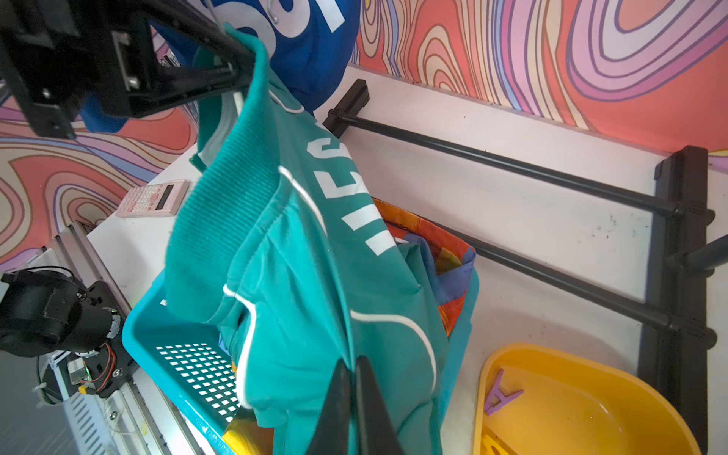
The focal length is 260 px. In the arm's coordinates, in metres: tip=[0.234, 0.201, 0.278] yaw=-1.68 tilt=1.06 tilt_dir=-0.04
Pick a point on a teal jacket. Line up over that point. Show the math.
Teal jacket: pixel (300, 252)
Where the gripper would land: (380, 399)
Error right in the image ≈ -0.023 m
Error up in the image ≈ 0.044 m
Image right, in the arm's axes = (cos(yaw), sin(yaw)) = (cos(-1.68), sin(-1.68)) = (-0.109, -0.994)
Image up, in the arm's axes = (-sin(yaw), cos(yaw)) = (0.994, -0.109)
Move = error right × image right + error up × image up = -0.023 × (-0.109, -0.994) + 0.044 × (0.994, -0.109) = (0.046, 0.018) m
Goal = tip + move = (0.234, 0.201) + (0.046, 0.018) = (0.280, 0.219) m
Length of the move = √(0.046² + 0.018²) = 0.049 m
Lined up before the move (within 0.02 m)? 0.049 ≥ 0.02, so no
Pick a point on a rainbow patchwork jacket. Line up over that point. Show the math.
Rainbow patchwork jacket: pixel (441, 252)
Where the gripper would land: (380, 399)
Error right in the image ≈ 0.075 m
Error up in the image ≈ 0.120 m
Image right, in the arm's axes = (cos(yaw), sin(yaw)) = (cos(-1.68), sin(-1.68)) = (-0.109, -0.994)
Image up, in the arm's axes = (-sin(yaw), cos(yaw)) = (0.994, -0.109)
Move = error right × image right + error up × image up = 0.075 × (-0.109, -0.994) + 0.120 × (0.994, -0.109) = (0.111, -0.088) m
Goal = tip + move = (0.234, 0.201) + (0.111, -0.088) = (0.345, 0.113) m
Length of the move = √(0.111² + (-0.088)²) = 0.142 m
Lined up before the move (within 0.02 m)? 0.142 ≥ 0.02, so no
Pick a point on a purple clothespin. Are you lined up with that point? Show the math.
Purple clothespin: pixel (500, 396)
Where the gripper would land: (380, 399)
Error right in the image ≈ 0.139 m
Error up in the image ≈ 0.002 m
Image right, in the arm's axes = (cos(yaw), sin(yaw)) = (cos(-1.68), sin(-1.68)) = (-0.109, -0.994)
Image up, in the arm's axes = (-sin(yaw), cos(yaw)) = (0.994, -0.109)
Move = error right × image right + error up × image up = 0.139 × (-0.109, -0.994) + 0.002 × (0.994, -0.109) = (-0.013, -0.138) m
Goal = tip + move = (0.234, 0.201) + (-0.013, -0.138) = (0.221, 0.063) m
Length of the move = √((-0.013)² + (-0.138)²) = 0.139 m
Lined up (within 0.02 m)? 0.139 ≥ 0.02, so no
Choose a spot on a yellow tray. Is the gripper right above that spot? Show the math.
Yellow tray: pixel (571, 366)
Where the gripper would land: (380, 399)
Error right in the image ≈ 0.198 m
Error up in the image ≈ 0.026 m
Image right, in the arm's axes = (cos(yaw), sin(yaw)) = (cos(-1.68), sin(-1.68)) = (-0.109, -0.994)
Image up, in the arm's axes = (-sin(yaw), cos(yaw)) = (0.994, -0.109)
Move = error right × image right + error up × image up = 0.198 × (-0.109, -0.994) + 0.026 × (0.994, -0.109) = (0.004, -0.200) m
Goal = tip + move = (0.234, 0.201) + (0.004, -0.200) = (0.238, 0.001) m
Length of the move = √(0.004² + (-0.200)²) = 0.200 m
Lined up (within 0.02 m)? 0.200 ≥ 0.02, so no
